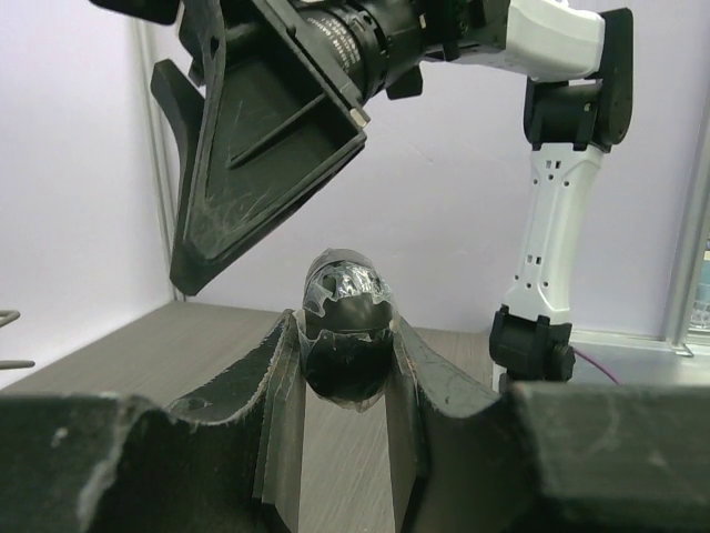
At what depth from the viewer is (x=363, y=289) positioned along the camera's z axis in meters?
0.11

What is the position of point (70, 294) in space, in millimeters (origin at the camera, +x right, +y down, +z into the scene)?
(-516, 47, 779)

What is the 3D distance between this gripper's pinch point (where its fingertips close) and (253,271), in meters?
0.83

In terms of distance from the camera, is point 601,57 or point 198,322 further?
point 198,322

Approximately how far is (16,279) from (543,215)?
780 mm

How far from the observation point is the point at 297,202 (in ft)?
0.54

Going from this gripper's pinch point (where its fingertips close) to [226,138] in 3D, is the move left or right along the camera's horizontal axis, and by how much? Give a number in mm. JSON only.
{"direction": "left", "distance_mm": 44}

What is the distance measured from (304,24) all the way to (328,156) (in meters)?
0.05

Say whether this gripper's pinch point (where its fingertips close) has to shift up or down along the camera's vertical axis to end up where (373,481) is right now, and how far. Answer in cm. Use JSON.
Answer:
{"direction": "down", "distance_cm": 20.6}

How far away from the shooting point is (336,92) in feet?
0.56

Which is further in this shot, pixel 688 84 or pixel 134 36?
pixel 134 36

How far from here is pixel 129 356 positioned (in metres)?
0.74

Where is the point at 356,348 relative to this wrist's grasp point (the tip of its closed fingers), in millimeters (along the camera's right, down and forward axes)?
(4, 0, -47)

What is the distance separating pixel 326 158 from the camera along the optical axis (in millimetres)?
175

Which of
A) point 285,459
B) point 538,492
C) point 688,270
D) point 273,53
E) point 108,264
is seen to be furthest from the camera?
point 108,264

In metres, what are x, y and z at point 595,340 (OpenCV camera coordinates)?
(0.420, 0.125, 0.758)

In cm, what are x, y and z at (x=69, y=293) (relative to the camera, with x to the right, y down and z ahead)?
(-51.6, 4.5, 77.7)

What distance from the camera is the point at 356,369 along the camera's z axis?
0.10m

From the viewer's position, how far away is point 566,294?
472 millimetres

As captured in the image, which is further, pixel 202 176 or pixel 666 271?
pixel 666 271

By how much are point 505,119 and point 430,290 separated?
33.3 cm

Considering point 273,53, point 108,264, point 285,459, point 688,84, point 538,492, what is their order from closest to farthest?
point 538,492, point 285,459, point 273,53, point 688,84, point 108,264

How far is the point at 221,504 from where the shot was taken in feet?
0.18

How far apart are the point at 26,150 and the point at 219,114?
2.379ft

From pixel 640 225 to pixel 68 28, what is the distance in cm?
102.6

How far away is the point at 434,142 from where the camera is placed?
773 millimetres

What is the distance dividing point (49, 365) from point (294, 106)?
2.470 feet
